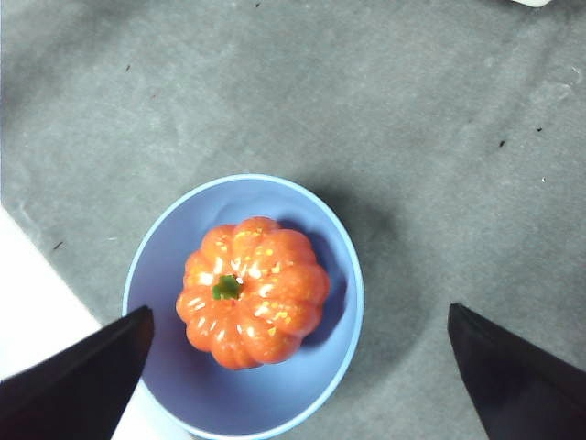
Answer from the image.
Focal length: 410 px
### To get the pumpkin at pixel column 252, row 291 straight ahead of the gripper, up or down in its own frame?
Down

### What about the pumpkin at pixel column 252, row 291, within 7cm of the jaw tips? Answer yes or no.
No

